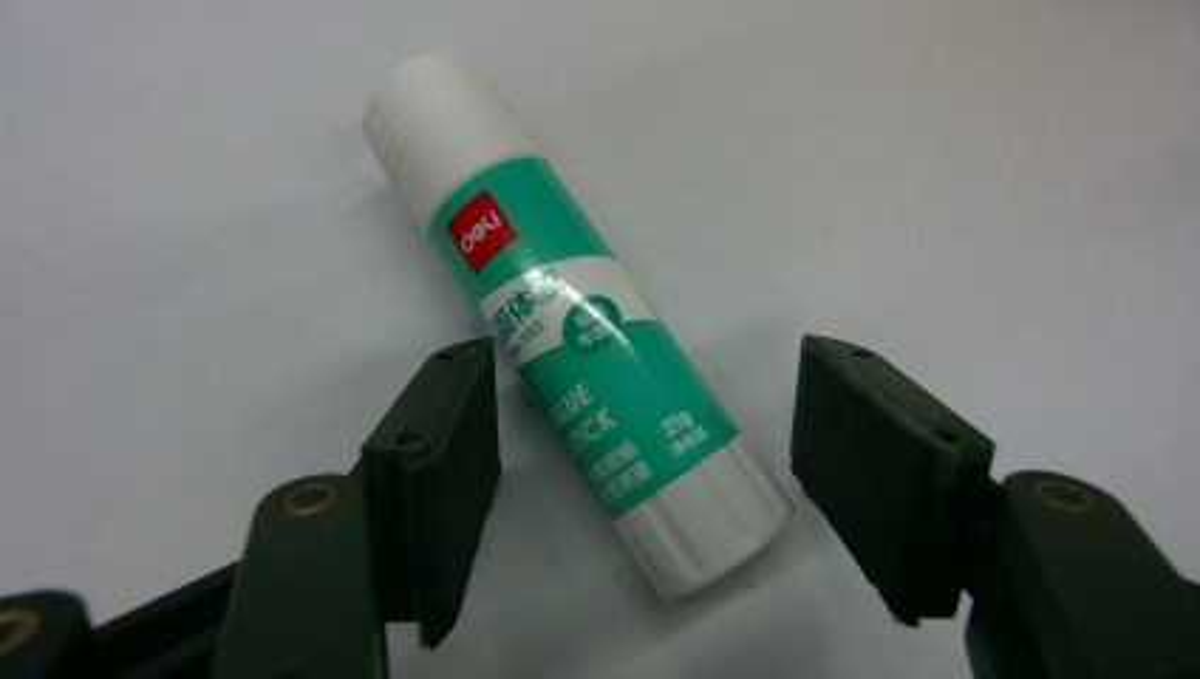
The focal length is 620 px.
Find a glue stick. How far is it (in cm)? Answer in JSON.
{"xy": [697, 505], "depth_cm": 8.8}
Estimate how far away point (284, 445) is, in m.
0.110
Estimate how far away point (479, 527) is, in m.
0.084
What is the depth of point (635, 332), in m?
0.095
